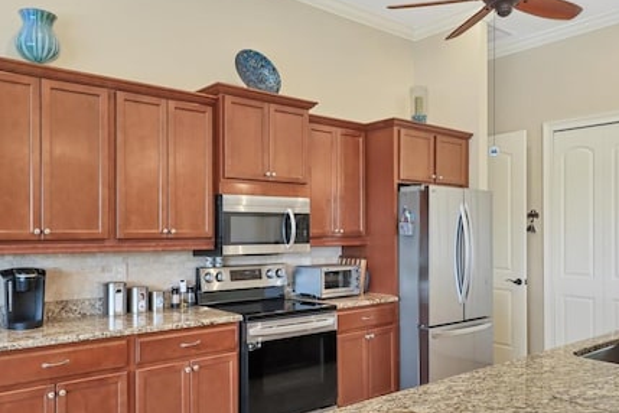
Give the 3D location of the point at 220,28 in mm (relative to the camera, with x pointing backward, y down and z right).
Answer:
(-3910, -1277, -645)

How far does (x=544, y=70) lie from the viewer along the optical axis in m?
5.14

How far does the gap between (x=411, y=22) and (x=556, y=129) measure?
5.31 feet

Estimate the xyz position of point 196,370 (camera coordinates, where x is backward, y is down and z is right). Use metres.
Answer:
(-3.03, 0.92, -0.64)

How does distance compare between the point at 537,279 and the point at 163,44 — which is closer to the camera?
the point at 163,44

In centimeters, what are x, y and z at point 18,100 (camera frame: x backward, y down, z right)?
(-271, -54, -148)

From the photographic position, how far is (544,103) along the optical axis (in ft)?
16.8

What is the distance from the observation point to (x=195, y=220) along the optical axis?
336cm

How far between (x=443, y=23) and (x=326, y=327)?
9.79 feet

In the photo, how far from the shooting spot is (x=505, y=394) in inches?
61.3

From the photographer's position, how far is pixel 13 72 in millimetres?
2705

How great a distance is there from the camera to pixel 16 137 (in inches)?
106

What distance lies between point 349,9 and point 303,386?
10.1ft

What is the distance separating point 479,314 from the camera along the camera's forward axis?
14.5 ft

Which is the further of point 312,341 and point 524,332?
point 524,332

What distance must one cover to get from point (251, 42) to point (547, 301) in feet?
11.3

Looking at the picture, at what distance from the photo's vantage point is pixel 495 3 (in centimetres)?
257

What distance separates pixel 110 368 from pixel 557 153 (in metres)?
4.16

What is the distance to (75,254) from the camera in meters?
3.19

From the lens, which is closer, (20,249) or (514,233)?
(20,249)

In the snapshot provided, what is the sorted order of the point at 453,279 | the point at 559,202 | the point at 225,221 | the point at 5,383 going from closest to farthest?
the point at 5,383 < the point at 225,221 < the point at 453,279 < the point at 559,202

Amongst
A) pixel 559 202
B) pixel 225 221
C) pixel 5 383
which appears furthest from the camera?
pixel 559 202

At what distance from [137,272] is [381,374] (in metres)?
1.94
